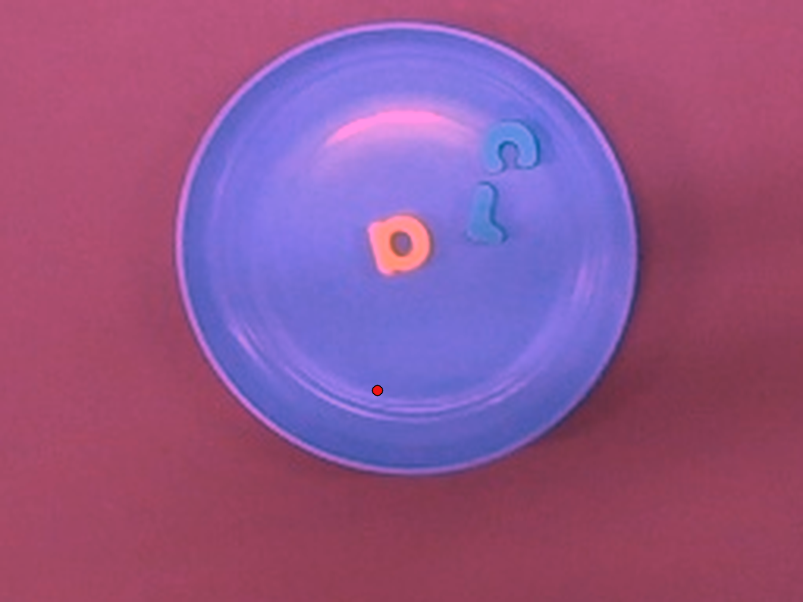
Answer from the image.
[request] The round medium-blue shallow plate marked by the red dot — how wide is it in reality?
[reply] 199 mm.
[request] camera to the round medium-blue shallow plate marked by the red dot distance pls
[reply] 552 mm.
